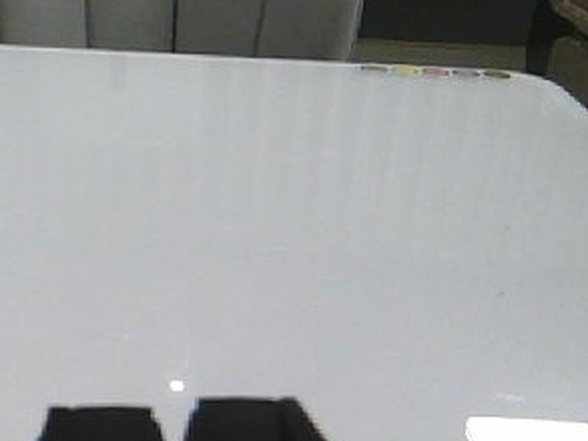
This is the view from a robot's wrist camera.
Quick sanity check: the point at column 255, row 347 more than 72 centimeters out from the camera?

No

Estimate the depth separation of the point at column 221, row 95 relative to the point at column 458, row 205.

15.8 centimeters

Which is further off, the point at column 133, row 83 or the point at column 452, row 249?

The point at column 133, row 83

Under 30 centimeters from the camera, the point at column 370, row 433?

No

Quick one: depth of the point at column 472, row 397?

47.0 centimeters

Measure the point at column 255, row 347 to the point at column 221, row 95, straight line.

38.2 centimeters

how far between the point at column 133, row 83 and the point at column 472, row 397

46.2 centimeters

